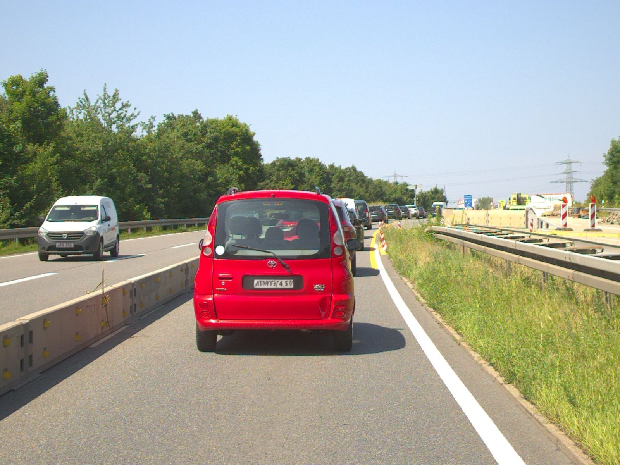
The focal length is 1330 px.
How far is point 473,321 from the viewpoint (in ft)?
50.6

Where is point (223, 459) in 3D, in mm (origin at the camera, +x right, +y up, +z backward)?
(-515, -1341, -7899)

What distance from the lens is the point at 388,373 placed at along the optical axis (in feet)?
39.2

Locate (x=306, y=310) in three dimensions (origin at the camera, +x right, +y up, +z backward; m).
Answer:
(-0.04, -0.77, -13.03)

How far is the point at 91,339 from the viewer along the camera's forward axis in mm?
13238

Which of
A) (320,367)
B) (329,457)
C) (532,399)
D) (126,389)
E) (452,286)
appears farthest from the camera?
(452,286)

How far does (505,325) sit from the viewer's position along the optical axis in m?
13.0

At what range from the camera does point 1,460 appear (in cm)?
790

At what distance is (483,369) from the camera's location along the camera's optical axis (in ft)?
39.9

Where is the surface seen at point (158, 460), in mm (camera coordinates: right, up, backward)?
(-906, -1354, -7943)

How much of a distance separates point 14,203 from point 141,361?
136 ft

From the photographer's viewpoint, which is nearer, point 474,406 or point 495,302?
point 474,406

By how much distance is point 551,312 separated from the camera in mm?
14014

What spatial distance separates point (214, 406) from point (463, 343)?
5.22 m

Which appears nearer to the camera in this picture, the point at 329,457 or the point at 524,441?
the point at 329,457

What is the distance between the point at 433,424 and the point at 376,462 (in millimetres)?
1393

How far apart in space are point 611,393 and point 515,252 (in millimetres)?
10658

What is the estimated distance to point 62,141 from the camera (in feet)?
217

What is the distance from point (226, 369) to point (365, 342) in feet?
8.97

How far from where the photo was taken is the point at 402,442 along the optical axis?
8509 mm

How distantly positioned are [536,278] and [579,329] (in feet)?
19.2

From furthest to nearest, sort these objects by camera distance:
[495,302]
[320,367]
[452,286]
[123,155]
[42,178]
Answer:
[123,155] > [42,178] > [452,286] > [495,302] > [320,367]

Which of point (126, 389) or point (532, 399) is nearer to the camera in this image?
point (532, 399)
